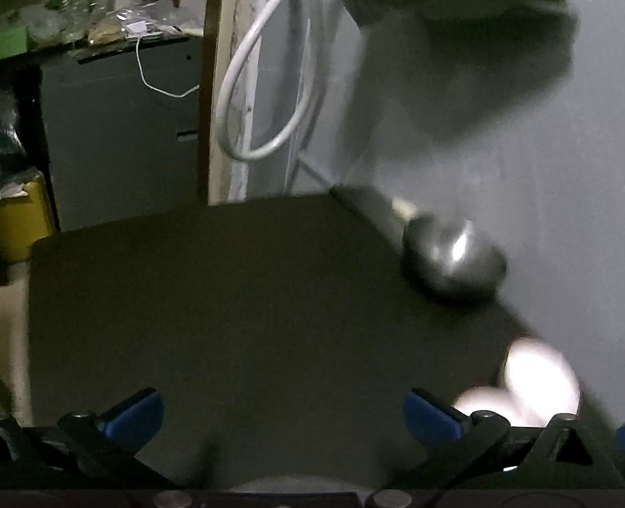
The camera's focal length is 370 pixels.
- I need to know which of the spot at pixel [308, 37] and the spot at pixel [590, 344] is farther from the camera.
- The spot at pixel [308, 37].
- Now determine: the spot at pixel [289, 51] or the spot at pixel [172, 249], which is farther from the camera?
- The spot at pixel [289, 51].
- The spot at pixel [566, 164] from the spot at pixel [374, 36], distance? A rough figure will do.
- Roughly 33 cm.
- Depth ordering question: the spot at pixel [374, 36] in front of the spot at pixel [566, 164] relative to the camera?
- No.
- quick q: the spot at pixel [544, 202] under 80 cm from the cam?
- Yes.
